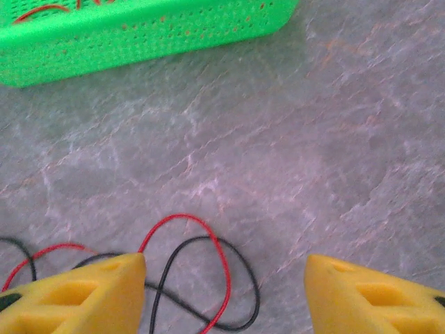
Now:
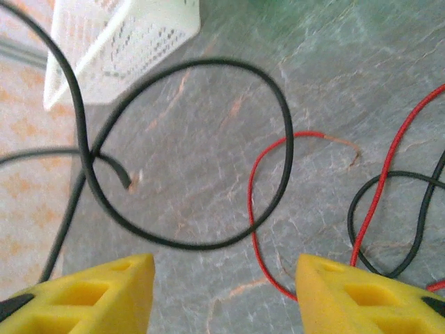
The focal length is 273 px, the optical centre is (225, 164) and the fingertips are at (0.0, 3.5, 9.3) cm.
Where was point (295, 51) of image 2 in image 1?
[59, 162]
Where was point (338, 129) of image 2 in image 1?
[95, 243]
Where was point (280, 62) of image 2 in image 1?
[43, 168]
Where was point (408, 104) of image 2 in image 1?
[145, 227]
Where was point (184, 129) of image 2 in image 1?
out of view
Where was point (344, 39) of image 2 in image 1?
[103, 163]
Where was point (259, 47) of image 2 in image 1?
[19, 146]
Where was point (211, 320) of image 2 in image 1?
out of view
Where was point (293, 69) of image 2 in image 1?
[56, 179]
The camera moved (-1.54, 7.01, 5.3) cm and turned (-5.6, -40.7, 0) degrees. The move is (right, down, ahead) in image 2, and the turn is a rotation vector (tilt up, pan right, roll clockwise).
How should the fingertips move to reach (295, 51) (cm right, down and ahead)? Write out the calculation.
Same point in image 1: (59, 162)
Lens distortion: small
Without the rotation = (59, 162) rotated by (5.6, 40.7, 0) degrees = (270, 136)
Parallax in y = 136 − 51 = 85 px
Pixels from centre = 136 − 164 = -28 px
Depth = (focal length × move down − pixels from centre × move ahead) ÷ parallax = (273 × 7.01 − (-28) × 5.3) ÷ 85 = (1913.73 − (-148.4)) ÷ 85 = 2062.13 ÷ 85 = 24.3 cm
Right of the camera = (x − centre x) × depth ÷ focal length = (295 − 225) × 24.3 ÷ 273 = 6.2 cm
Down from the camera = (y − centre y) × depth ÷ focal length = (51 − 164) × 24.3 ÷ 273 = -10.1 cm
Offset = (right, down, depth) − fingertips = (6.2, -10.1, 24.3) − (0.0, 3.5, 9.3) = (6.2, -13.6, 15.0) cm
If I closed now, would that point be between the fingertips? no
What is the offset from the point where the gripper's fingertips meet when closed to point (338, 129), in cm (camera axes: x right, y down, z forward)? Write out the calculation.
Same point in image 1: (95, 243)
Lens distortion: small
Without the rotation = (95, 243) rotated by (5.6, 40.7, 0) degrees = (300, 210)
Parallax in y = 210 − 129 = 81 px
Pixels from centre = 210 − 164 = 46 px
Depth = (focal length × move down − pixels from centre × move ahead) ÷ parallax = (273 × 7.01 − 46 × 5.3) ÷ 81 = (1913.73 − 243.8) ÷ 81 = 1669.93 ÷ 81 = 20.6 cm
Right of the camera = (x − centre x) × depth ÷ focal length = (338 − 225) × 20.6 ÷ 273 = 8.5 cm
Down from the camera = (y − centre y) × depth ÷ focal length = (129 − 164) × 20.6 ÷ 273 = -2.6 cm
Offset = (right, down, depth) − fingertips = (8.5, -2.6, 20.6) − (0.0, 3.5, 9.3) = (8.5, -6.1, 11.3) cm
If I closed now, would that point be between the fingertips? no
